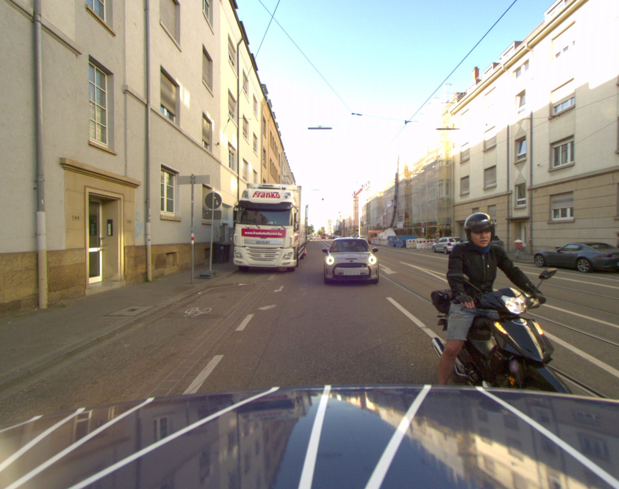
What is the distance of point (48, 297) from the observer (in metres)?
6.17

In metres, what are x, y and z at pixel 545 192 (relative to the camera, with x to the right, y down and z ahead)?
(15.18, -3.33, 17.86)

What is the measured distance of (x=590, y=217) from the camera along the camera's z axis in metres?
14.8

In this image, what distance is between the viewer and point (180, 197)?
1181 centimetres

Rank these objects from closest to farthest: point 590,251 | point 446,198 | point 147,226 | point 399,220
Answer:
point 147,226 < point 590,251 < point 446,198 < point 399,220

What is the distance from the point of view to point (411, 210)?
145ft

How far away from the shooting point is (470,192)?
27.1 metres

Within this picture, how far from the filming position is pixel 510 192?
21043mm

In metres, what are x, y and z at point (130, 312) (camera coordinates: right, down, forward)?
(-3.63, 1.39, 6.33)

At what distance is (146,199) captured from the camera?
30.6 feet

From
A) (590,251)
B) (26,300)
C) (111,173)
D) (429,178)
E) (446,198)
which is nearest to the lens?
(26,300)

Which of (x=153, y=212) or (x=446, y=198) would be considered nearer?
(x=153, y=212)

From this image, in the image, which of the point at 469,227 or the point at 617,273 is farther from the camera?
the point at 469,227

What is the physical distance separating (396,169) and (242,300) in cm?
4107

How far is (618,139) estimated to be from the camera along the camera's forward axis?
43.5 feet

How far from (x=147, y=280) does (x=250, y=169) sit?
1658 centimetres

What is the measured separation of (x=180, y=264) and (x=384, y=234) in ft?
119

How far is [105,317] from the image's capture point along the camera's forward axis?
19.7ft

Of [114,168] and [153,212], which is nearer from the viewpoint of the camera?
[114,168]

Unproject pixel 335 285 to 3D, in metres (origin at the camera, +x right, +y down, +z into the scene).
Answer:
(0.87, 1.29, 9.45)

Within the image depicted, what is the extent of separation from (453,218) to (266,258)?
2534cm

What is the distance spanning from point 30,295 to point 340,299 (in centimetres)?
619

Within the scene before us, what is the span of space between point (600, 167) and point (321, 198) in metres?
23.8
